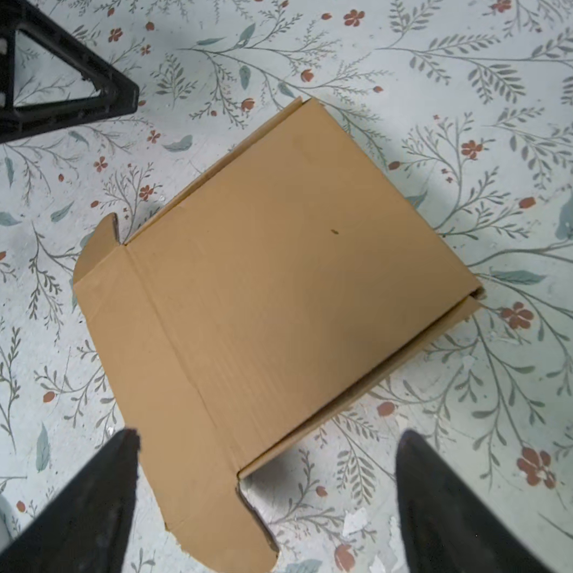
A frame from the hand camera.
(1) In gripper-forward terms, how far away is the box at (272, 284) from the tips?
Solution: About 115 millimetres
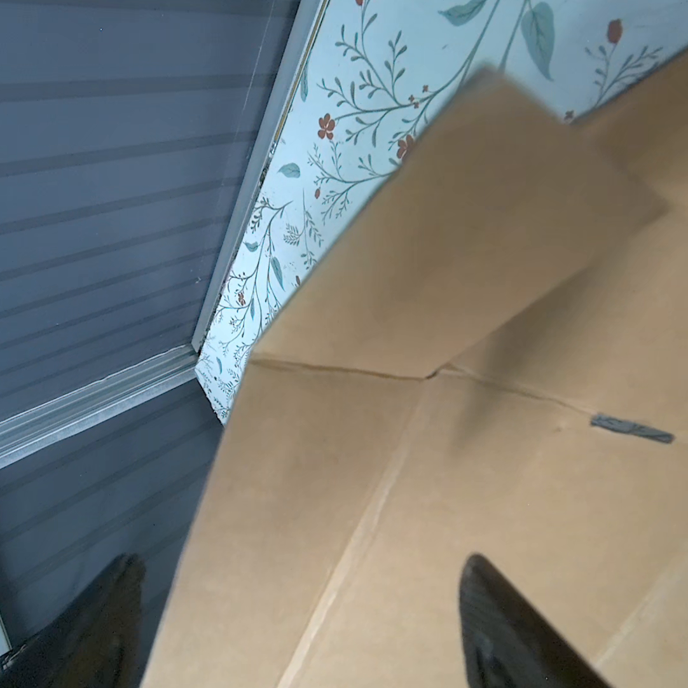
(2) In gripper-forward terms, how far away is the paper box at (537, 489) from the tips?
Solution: About 40 millimetres
